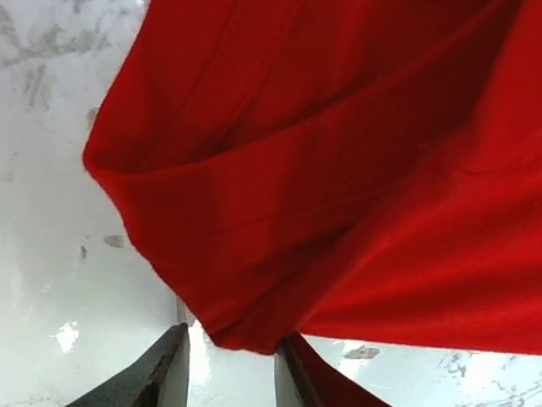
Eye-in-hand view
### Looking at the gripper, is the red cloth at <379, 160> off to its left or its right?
right

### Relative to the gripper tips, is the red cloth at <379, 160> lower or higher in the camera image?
higher

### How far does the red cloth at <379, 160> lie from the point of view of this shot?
approximately 10.7 cm

